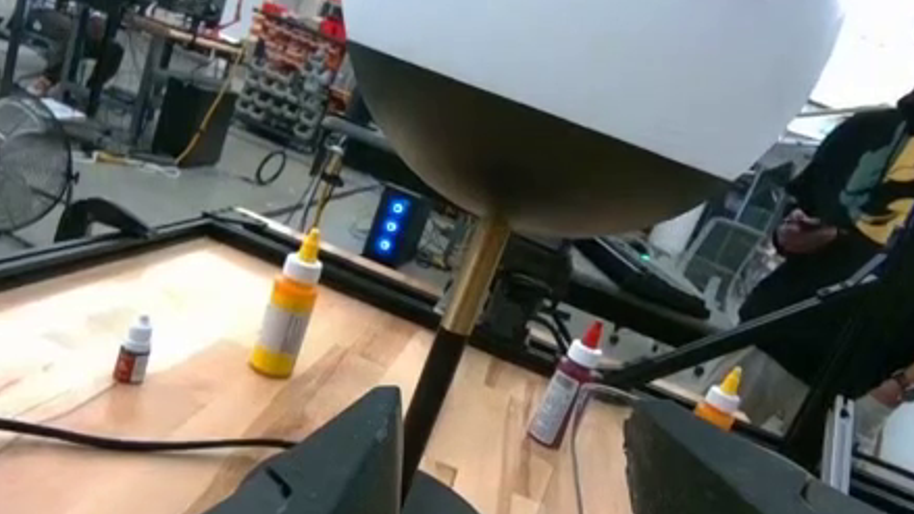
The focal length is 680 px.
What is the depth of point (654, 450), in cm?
9.4
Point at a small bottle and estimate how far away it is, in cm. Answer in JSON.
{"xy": [132, 356], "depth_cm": 48.1}
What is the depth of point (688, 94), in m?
0.242
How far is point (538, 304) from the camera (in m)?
0.811
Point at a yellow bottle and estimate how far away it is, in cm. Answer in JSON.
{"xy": [294, 294], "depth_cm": 54.6}
